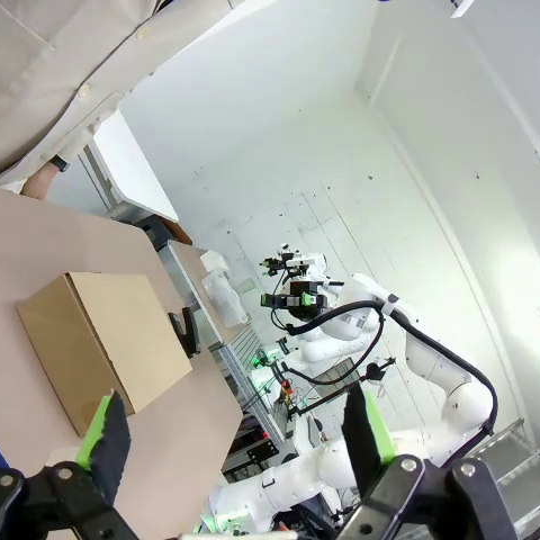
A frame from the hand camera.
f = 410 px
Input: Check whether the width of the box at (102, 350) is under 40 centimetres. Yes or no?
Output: yes
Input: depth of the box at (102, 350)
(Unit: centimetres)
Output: 44.3
